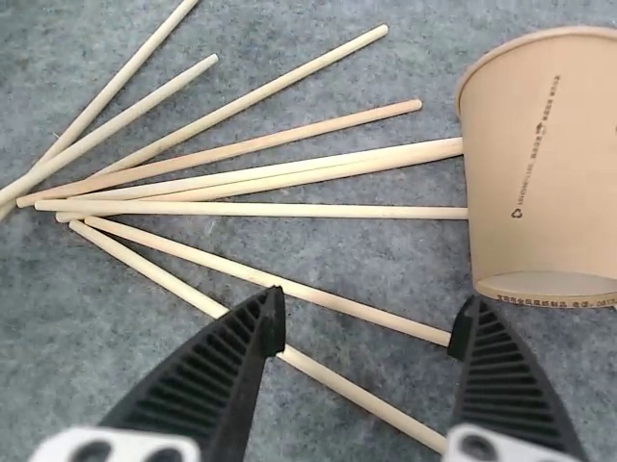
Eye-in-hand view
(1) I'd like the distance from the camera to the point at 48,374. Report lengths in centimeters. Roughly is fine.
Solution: Roughly 17 centimeters from the viewpoint.
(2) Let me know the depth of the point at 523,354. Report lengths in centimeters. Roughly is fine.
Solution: Estimated at 11 centimeters.
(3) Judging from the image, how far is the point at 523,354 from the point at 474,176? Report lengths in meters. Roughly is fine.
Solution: Roughly 0.08 meters.
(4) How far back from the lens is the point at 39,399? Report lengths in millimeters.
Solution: I'd say 162 millimeters.
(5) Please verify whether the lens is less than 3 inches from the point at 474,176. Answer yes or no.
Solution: no
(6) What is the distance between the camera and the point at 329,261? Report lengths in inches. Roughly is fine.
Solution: About 7 inches from the camera.
